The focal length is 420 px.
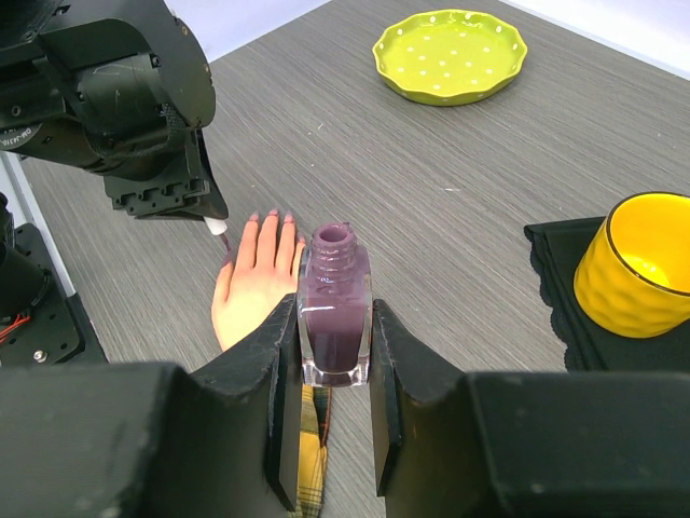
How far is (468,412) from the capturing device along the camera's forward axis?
1.64 inches

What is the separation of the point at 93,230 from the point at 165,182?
23.1 cm

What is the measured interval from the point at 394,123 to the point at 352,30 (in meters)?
0.23

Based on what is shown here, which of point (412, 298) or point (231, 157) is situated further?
point (231, 157)

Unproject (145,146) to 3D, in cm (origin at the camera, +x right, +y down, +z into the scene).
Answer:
(-11.0, -6.1, 22.9)

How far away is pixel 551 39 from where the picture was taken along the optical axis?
1.871 ft

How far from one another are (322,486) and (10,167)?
577 mm

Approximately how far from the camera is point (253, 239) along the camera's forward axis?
0.42 m

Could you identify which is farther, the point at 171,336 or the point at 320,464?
the point at 171,336

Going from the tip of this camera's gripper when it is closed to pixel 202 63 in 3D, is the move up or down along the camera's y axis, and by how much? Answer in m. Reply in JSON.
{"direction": "up", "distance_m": 0.125}

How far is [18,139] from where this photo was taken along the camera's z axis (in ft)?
0.70

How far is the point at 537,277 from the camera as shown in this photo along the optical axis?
0.38 m

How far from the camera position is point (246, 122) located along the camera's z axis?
55.0 centimetres

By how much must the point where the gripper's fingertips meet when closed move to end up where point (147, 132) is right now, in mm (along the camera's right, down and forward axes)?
(-100, -83, 67)

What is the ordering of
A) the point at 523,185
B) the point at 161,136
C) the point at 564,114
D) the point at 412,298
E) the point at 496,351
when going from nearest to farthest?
the point at 161,136 → the point at 496,351 → the point at 412,298 → the point at 523,185 → the point at 564,114

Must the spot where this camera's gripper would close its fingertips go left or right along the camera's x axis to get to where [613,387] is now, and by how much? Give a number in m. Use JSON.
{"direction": "right", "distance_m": 0.024}

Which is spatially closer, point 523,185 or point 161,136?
point 161,136

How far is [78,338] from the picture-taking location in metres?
0.40

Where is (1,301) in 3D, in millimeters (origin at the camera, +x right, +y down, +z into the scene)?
(-318, 40, 384)

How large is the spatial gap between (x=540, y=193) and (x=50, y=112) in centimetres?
41.4

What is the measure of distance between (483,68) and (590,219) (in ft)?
0.84

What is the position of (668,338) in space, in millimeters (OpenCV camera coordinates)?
(255, 63, 331)

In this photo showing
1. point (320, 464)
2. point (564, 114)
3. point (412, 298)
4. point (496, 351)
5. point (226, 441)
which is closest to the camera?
point (226, 441)

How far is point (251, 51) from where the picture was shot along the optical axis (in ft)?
2.10

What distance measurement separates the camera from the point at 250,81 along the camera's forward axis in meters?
0.60

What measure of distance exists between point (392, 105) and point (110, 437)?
0.55 meters

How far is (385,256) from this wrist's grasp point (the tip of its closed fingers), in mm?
270
